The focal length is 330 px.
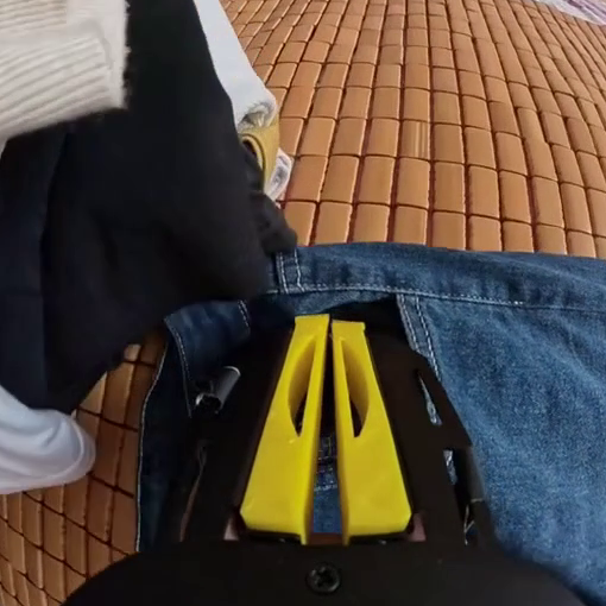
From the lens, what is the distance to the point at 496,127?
0.758ft

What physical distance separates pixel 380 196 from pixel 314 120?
0.10 m

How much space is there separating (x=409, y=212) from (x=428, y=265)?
4.7cm

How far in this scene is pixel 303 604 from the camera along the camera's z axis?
0.132ft

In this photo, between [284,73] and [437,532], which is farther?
[284,73]

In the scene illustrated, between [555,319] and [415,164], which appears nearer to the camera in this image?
[555,319]

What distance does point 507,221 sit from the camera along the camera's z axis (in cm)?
20.2

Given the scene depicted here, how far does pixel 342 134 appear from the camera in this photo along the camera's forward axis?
9.59 inches

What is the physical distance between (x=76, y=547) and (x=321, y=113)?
0.38 metres

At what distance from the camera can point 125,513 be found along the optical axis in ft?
0.57

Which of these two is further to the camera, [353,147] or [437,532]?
[353,147]

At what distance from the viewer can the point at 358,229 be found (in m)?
0.21

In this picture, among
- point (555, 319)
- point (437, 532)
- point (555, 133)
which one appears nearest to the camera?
point (437, 532)

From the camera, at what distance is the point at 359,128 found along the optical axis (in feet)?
0.80

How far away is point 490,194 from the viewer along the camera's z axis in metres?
0.21

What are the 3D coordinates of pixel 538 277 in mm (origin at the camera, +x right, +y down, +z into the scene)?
(138, -16, 167)

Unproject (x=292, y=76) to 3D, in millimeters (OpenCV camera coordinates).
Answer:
(-14, -216, 281)

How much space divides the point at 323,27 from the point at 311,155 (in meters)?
0.21

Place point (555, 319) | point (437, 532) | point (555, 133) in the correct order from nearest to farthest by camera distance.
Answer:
1. point (437, 532)
2. point (555, 319)
3. point (555, 133)

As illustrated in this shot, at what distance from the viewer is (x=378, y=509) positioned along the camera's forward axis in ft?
0.20

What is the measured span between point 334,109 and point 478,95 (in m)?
0.13

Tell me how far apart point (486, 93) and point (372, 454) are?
0.33 metres

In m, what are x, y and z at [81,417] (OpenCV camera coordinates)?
(-0.158, 0.078, 0.202)
